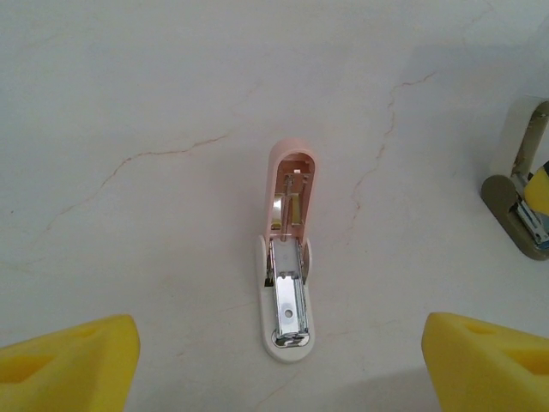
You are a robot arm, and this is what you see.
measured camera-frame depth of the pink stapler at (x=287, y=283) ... 7.1 in
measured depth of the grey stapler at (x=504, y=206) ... 9.5 in
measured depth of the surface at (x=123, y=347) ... 3.4 in
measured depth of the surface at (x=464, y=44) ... 15.0 in
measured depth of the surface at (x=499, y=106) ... 12.9 in
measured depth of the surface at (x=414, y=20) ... 15.4 in
